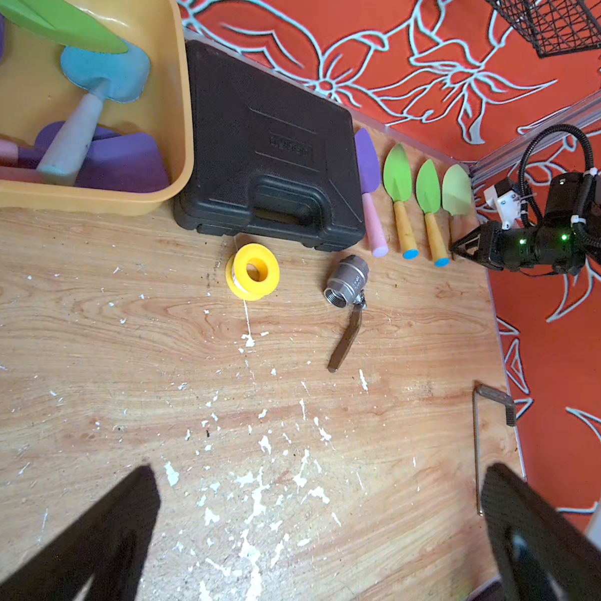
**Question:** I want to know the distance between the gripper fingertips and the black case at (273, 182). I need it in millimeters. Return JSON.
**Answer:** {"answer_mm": 329}

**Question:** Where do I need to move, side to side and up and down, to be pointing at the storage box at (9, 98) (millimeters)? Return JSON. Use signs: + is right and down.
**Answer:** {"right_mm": -277, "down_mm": -96}

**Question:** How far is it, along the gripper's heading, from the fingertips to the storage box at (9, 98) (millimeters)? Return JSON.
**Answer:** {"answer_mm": 280}

